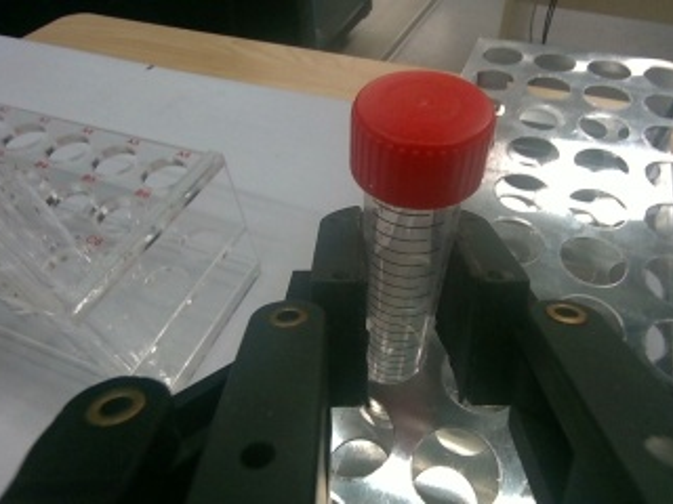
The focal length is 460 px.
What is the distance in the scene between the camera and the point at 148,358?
179mm

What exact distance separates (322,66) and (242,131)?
13.5 centimetres

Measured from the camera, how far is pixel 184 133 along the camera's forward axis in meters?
0.314

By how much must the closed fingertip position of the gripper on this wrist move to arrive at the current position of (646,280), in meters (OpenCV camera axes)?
(0.071, -0.001, 0.011)

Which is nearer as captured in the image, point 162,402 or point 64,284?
point 162,402

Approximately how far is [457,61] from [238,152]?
1678 millimetres

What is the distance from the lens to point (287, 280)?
226 mm

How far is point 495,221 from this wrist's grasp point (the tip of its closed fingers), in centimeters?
4.8

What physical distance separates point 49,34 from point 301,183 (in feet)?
1.228

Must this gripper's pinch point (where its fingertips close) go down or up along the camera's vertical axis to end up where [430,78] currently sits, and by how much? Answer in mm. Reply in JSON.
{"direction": "up", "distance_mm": 34}

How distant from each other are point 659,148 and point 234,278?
0.598 feet

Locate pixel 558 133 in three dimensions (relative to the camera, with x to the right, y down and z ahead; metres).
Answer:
(0.085, -0.045, 0.168)

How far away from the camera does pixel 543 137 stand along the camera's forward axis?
167 mm

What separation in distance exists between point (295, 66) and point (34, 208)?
29.1 centimetres

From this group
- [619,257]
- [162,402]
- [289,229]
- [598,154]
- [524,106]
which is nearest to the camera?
[162,402]

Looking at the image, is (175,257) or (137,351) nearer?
(137,351)

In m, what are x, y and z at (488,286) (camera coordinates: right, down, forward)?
(0.024, 0.006, 0.071)

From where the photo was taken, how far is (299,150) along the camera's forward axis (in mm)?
292

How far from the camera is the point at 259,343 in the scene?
2.57 inches

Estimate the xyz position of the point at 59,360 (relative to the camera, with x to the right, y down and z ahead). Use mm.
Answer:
(-120, 47, 206)

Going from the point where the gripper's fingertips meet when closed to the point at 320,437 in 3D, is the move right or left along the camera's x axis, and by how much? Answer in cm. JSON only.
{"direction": "left", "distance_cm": 1.8}

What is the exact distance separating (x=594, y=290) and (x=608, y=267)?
0.011 metres

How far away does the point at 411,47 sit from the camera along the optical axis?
184.1cm

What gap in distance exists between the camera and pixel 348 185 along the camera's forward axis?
0.878 ft

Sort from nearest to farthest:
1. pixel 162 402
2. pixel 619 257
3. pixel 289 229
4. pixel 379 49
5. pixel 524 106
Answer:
1. pixel 162 402
2. pixel 619 257
3. pixel 524 106
4. pixel 289 229
5. pixel 379 49

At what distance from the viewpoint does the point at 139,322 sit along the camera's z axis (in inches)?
6.87

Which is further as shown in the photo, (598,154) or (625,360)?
(598,154)
